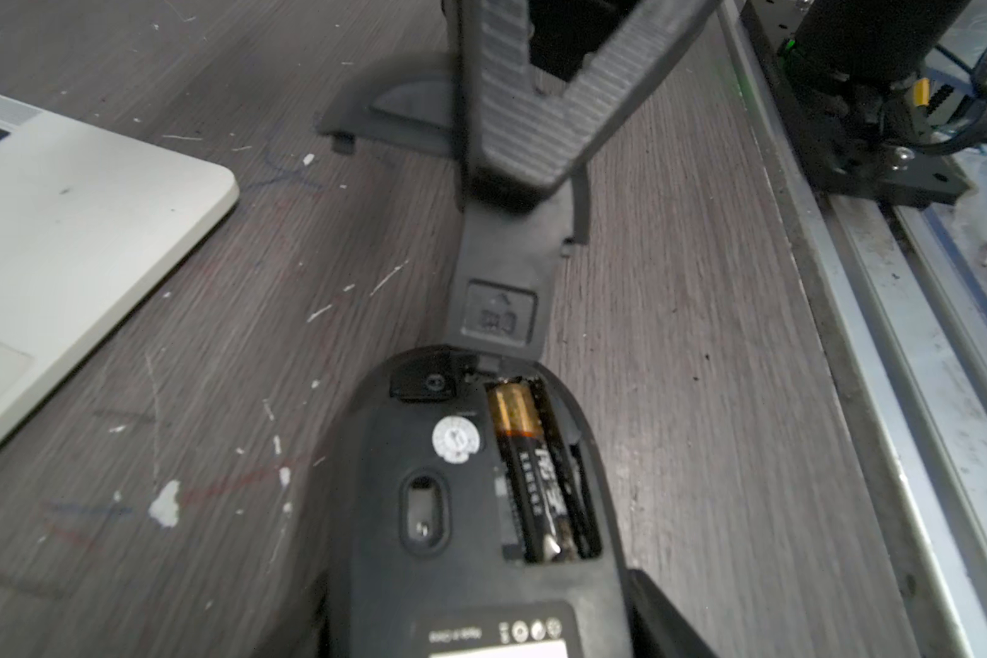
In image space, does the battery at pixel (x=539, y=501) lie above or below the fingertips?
Above

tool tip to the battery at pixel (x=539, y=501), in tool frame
Right 1.3 cm, then up 2.8 cm, then back 0.1 cm

